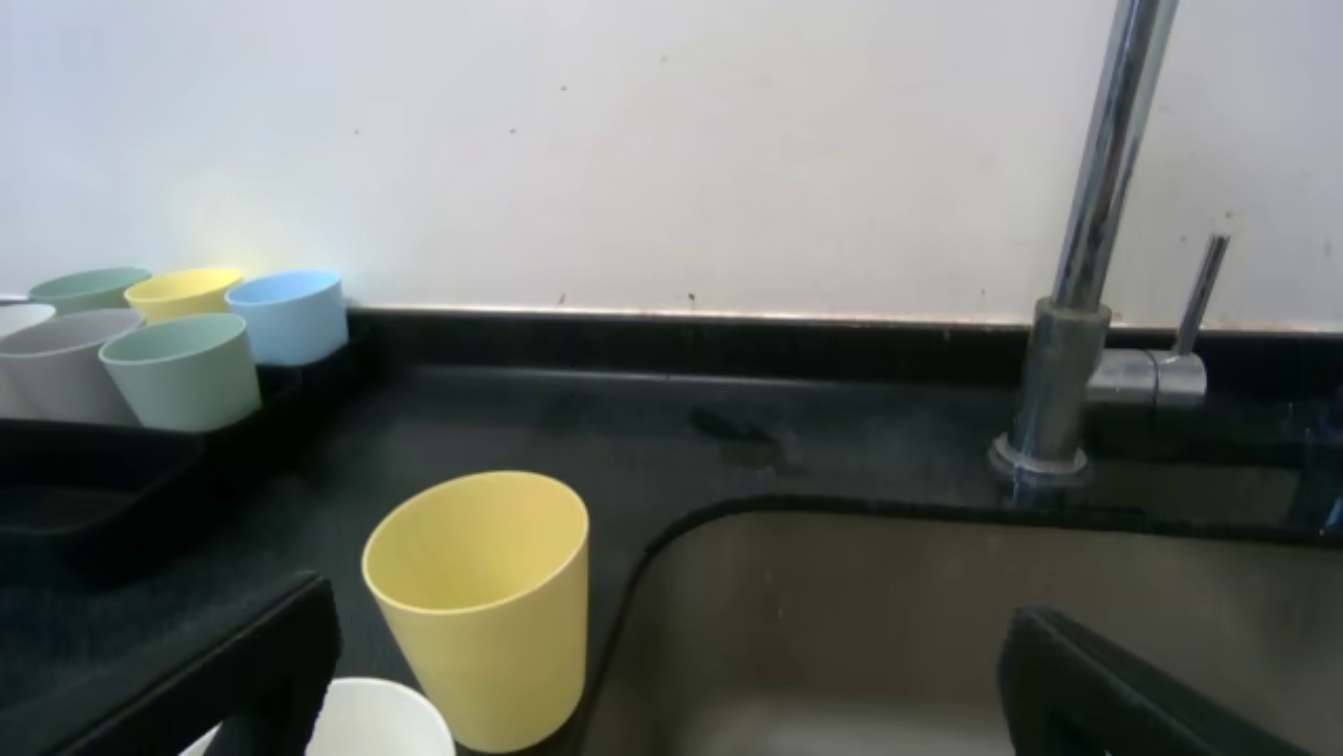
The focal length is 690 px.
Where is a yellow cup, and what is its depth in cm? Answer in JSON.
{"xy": [477, 549], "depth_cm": 27.6}
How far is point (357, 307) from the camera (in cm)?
54.7
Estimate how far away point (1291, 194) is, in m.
0.41
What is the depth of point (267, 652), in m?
0.08
